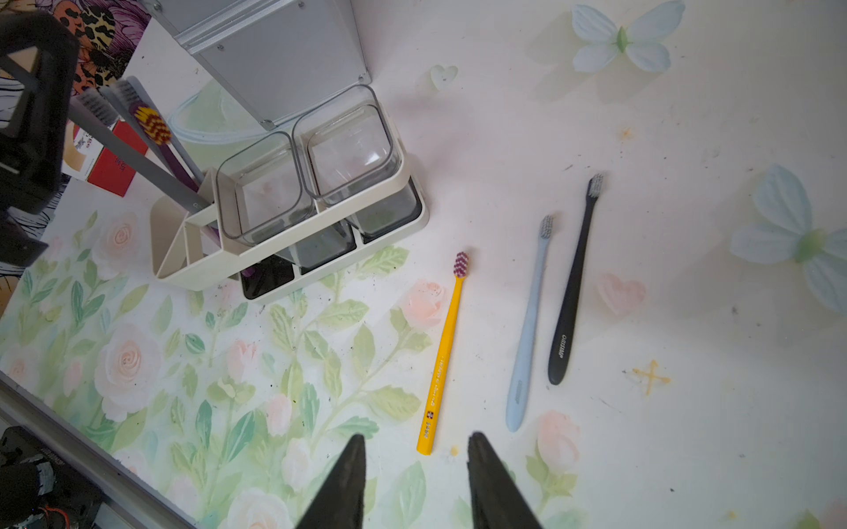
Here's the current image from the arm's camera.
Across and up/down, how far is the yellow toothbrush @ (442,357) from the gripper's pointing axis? right: 0.9 in, down: 4.0 in
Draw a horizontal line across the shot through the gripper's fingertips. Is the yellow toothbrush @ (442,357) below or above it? above
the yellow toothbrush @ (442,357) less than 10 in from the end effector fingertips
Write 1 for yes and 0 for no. 1
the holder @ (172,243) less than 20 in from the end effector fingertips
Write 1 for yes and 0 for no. 1
